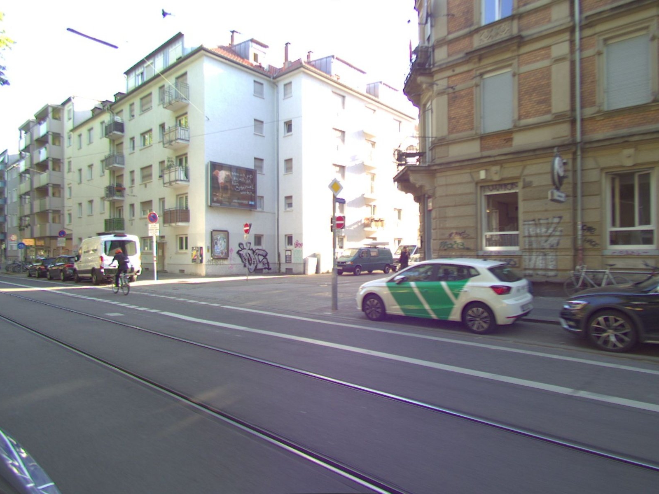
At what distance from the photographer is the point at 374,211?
117ft

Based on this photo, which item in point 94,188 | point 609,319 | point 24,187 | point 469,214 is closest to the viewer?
point 609,319

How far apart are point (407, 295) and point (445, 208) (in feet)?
22.8

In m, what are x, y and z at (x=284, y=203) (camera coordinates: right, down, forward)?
(-3.31, -3.16, 30.40)

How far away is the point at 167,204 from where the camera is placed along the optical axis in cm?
3009

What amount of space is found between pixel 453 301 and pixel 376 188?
28.0m

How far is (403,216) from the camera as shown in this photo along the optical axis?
38857 millimetres

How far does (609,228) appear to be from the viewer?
12.0 meters

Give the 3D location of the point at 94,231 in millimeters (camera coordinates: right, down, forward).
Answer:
(-22184, -1462, 39327)

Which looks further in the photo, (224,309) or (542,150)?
(542,150)

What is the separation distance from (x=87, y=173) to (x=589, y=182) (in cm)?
4295

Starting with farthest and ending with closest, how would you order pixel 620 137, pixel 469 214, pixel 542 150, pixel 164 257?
1. pixel 164 257
2. pixel 469 214
3. pixel 542 150
4. pixel 620 137

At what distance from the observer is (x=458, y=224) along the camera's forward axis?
48.3 ft

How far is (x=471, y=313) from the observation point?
26.9ft

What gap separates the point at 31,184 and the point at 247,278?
40.1 m

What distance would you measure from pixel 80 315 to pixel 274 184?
853 inches

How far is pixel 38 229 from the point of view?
1872 inches

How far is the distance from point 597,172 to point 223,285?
16.8 meters

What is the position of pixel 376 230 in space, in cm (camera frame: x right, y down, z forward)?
(390, -132, 3414)

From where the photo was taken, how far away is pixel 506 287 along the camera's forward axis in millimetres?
7786

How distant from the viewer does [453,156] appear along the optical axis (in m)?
14.9

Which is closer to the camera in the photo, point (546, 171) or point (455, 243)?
point (546, 171)

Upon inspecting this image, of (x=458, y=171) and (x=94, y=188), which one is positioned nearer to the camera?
(x=458, y=171)
